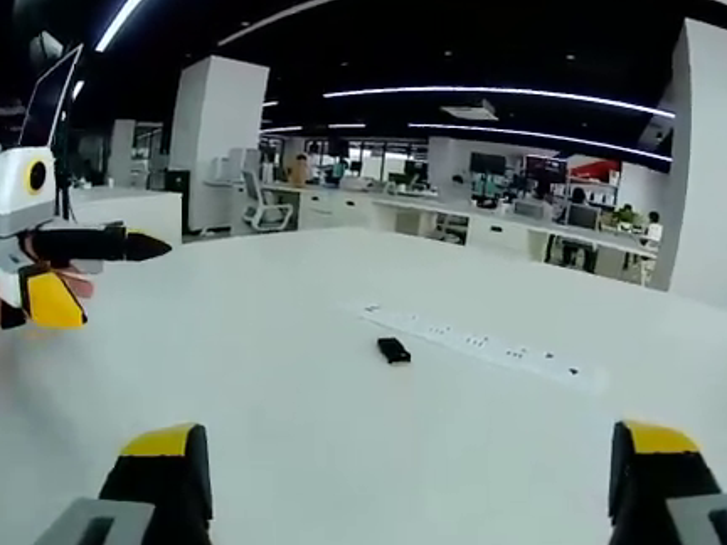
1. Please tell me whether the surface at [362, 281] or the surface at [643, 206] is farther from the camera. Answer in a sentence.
The farther one is the surface at [643, 206].
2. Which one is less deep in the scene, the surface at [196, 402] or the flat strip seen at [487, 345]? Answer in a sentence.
That's the surface at [196, 402].
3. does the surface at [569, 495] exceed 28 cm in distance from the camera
No.
